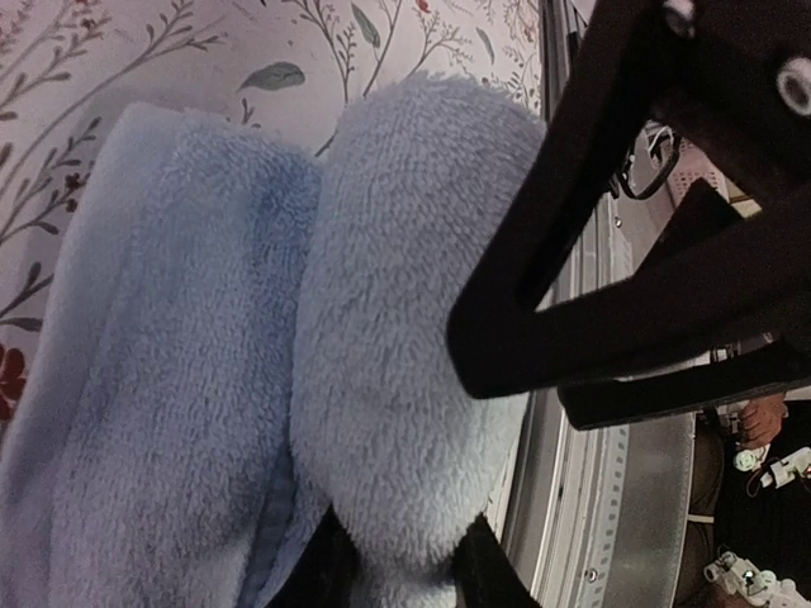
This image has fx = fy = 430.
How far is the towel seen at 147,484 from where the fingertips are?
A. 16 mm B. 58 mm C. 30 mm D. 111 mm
B
